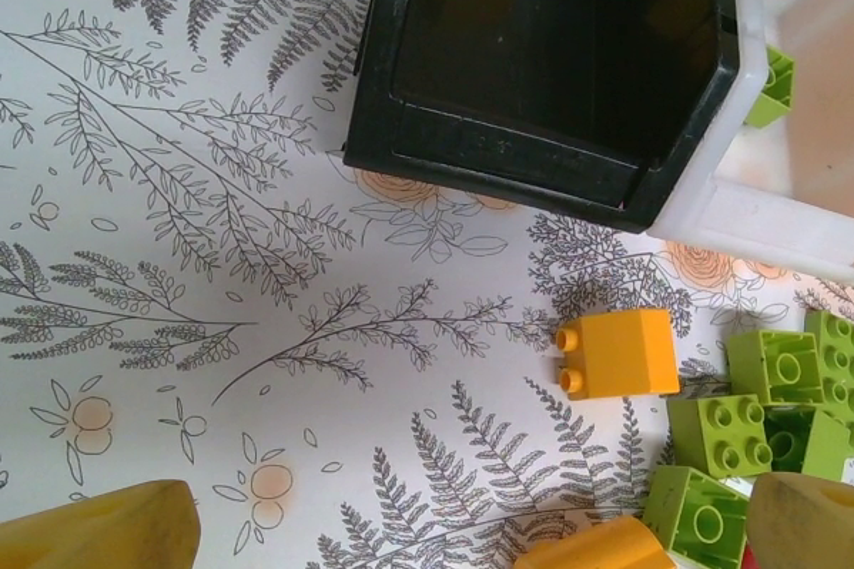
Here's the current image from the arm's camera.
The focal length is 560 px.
From the camera's view, is the yellow brick at x=620, y=352 positioned to the right of the gripper? Answer yes or no.
Answer:
Yes
Can you tell if the black bin at x=499, y=170 is to the right of your hand? Answer yes or no.
Answer:
Yes
On screen, relative to the black bin at x=499, y=170, is the yellow brick at x=620, y=352 up or down?
Answer:
down
